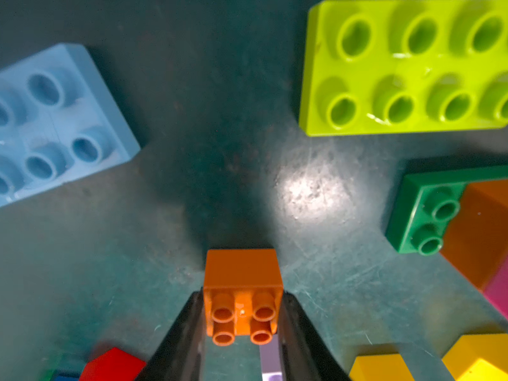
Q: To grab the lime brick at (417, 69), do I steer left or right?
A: right
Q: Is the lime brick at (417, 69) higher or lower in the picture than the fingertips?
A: higher
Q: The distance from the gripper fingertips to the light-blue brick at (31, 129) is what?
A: 96mm
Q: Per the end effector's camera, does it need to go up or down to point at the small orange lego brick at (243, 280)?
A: up
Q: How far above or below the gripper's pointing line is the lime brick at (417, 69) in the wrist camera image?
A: up: 88mm
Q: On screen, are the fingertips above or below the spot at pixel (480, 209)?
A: below
